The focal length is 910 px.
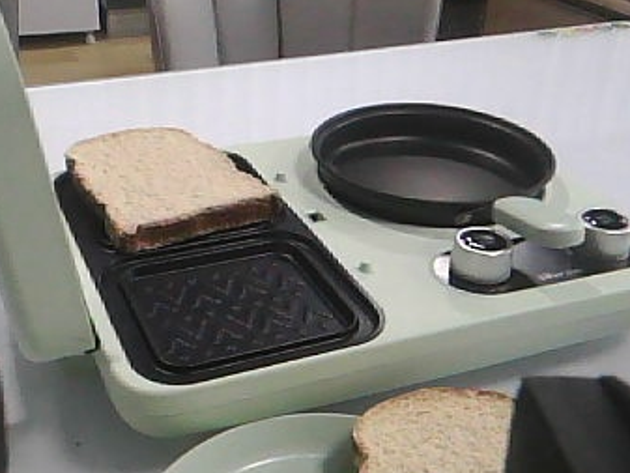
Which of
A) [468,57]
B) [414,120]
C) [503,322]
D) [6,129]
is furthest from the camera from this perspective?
[468,57]

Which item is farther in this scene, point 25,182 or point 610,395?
point 25,182

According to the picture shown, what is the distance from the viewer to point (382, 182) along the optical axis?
631 mm

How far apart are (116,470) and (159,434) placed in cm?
3.6

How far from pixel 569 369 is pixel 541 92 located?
0.478 metres

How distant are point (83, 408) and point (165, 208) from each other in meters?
0.125

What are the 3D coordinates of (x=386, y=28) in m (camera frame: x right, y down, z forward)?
(0.114, -0.333, 1.474)

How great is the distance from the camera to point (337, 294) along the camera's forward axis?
0.500 m

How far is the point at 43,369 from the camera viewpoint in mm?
520

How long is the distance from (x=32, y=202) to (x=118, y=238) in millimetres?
175

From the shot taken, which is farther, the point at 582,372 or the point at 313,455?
the point at 582,372

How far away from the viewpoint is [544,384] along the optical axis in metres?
0.105

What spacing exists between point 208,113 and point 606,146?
0.369 meters

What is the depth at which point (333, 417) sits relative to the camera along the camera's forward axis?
467 mm

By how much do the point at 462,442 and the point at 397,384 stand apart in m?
0.055

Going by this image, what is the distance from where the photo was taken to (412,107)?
2.300 feet

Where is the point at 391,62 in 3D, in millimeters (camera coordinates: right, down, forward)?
(85, -194, 1026)

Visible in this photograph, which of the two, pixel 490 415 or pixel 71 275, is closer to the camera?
pixel 71 275

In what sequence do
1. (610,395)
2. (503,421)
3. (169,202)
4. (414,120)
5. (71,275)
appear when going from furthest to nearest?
(414,120), (169,202), (503,421), (71,275), (610,395)

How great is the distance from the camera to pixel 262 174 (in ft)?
2.063

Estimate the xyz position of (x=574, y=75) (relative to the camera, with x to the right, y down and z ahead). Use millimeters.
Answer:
(282, -175, 1015)

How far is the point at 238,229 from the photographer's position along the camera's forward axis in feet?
1.831

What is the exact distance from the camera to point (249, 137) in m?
0.829
